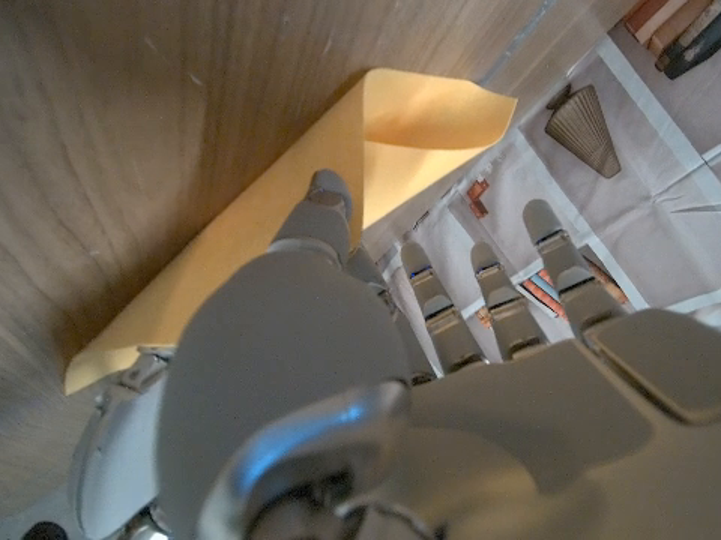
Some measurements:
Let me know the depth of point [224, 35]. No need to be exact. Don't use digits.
One hundred thirteen millimetres.
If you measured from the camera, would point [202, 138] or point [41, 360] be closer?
Point [202, 138].
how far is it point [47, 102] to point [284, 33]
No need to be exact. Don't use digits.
Seventy-one millimetres.
